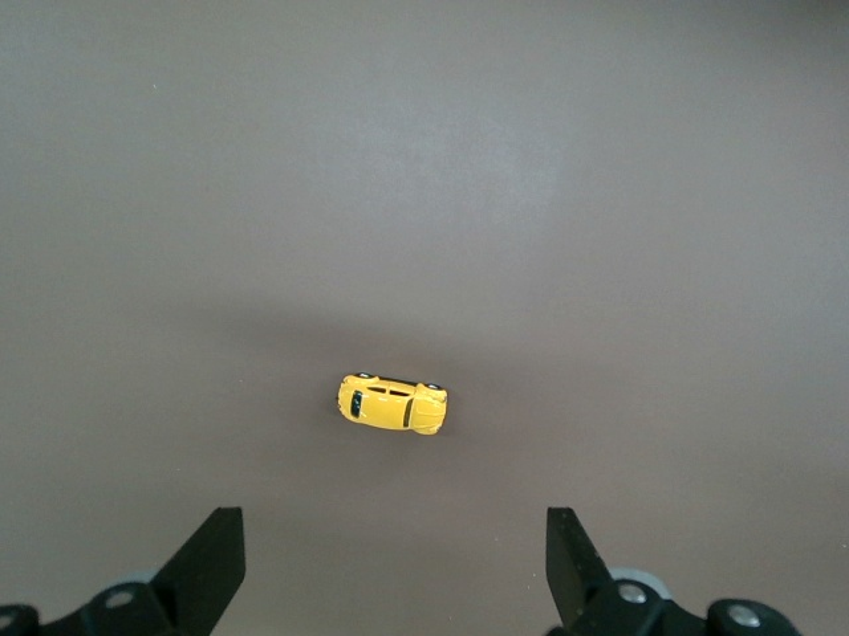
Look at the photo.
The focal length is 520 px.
**Question:** What is the real-world size of the car at (393, 403) at its longest? (in centimeters) Return JSON.
**Answer:** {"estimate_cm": 10.6}

**Question:** Am I right that the car at (393, 403) is wider than 3 cm? Return JSON.
**Answer:** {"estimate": true}

**Question:** Please report the distance between the lens and the car at (393, 403). (in centimeters) Return JSON.
**Answer:** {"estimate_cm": 48.1}

